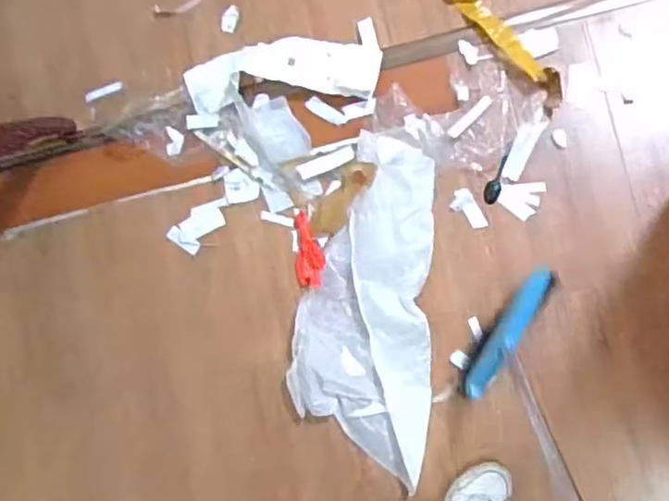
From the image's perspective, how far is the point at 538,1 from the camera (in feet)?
3.75

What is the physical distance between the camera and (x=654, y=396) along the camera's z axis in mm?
1021

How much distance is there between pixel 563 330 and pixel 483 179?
0.30 metres

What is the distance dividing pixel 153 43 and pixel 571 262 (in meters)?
0.85

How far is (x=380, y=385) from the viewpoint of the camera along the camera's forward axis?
1.06m

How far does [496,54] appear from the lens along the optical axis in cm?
112.1

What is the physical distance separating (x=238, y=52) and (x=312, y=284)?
433 mm

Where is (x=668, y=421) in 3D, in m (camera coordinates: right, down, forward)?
(0.578, 0.295, 1.013)

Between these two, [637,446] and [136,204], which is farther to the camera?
[136,204]

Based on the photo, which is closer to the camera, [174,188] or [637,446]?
[637,446]

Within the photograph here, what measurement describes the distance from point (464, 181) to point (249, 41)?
477 millimetres

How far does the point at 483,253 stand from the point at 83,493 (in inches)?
31.03

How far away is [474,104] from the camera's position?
111.4 cm

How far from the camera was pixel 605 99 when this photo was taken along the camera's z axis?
3.595ft

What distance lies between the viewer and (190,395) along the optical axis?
3.511ft

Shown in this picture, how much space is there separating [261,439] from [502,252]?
0.53 metres

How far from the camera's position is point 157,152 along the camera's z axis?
1167mm

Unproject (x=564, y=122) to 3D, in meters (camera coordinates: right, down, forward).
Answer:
(0.412, -0.227, 1.097)

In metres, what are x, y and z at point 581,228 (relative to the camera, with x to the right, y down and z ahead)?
(0.438, -0.038, 1.074)

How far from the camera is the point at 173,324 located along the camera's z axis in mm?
1089
